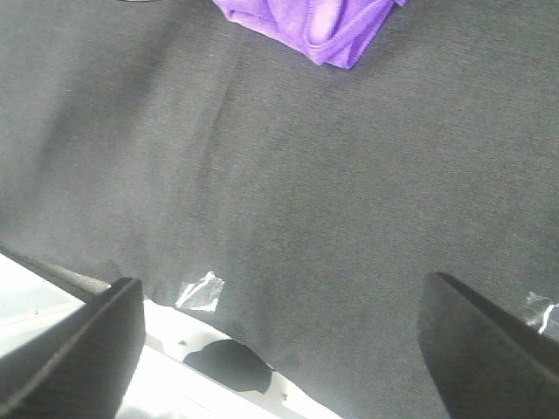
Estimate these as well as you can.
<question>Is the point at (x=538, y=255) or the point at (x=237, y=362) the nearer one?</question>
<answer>the point at (x=538, y=255)</answer>
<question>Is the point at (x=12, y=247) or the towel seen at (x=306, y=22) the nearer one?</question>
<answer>the towel seen at (x=306, y=22)</answer>
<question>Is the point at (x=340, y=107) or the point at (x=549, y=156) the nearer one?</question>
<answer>the point at (x=549, y=156)</answer>
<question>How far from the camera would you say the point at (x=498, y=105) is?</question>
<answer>about 367 mm</answer>
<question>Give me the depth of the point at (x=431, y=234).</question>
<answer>about 375 mm</answer>
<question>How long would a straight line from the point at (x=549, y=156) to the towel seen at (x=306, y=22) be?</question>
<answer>about 230 mm</answer>
